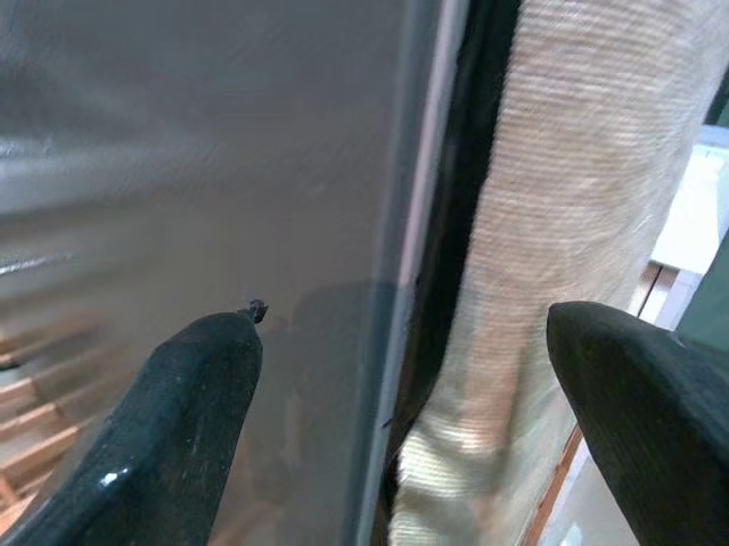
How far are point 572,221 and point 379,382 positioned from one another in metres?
0.06

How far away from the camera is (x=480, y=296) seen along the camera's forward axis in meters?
0.10

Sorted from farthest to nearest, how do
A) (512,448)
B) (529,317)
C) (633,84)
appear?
1. (512,448)
2. (529,317)
3. (633,84)

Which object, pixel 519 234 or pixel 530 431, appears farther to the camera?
pixel 530 431

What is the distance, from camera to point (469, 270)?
10.1 cm

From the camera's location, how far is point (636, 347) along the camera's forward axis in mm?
73

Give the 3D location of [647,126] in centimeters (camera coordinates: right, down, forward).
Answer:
(5.8, -3.1, 9.6)

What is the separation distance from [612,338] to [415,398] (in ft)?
0.19

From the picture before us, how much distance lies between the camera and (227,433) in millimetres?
83

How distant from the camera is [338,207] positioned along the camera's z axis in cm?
11.3

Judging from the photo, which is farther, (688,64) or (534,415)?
(534,415)

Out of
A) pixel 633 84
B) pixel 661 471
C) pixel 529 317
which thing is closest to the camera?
pixel 661 471

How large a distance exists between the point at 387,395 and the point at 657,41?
0.318 feet

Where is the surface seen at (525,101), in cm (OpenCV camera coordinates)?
(2.8, -3.1, 8.3)

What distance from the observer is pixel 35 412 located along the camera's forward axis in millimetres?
399

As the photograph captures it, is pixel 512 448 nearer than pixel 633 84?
No

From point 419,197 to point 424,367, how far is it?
0.143 ft

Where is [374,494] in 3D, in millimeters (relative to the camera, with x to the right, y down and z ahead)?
(1, 68, 143)

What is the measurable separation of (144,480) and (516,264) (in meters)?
0.08

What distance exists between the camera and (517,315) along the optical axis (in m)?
0.11

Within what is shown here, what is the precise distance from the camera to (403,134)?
3.83 inches

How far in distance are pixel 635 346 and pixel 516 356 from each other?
1.70 inches

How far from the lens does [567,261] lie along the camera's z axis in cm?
10.6
